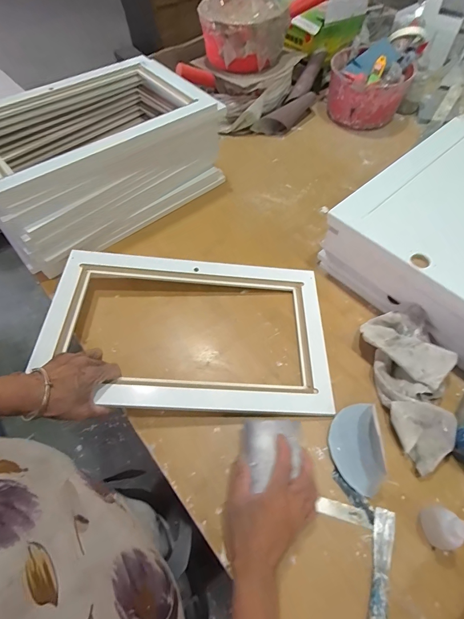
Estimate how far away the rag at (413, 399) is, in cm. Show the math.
Endpoints: (387, 312), (452, 451)
Physical span ~ 22.1 cm
Span in the image = sqrt((452 - 387)**2 + (451 - 312)**2) = 153 px
Focal length ~ 320 px
Depth = focal length * physical span / span in the image = 320 * 22.1 / 153 = 46.2 cm
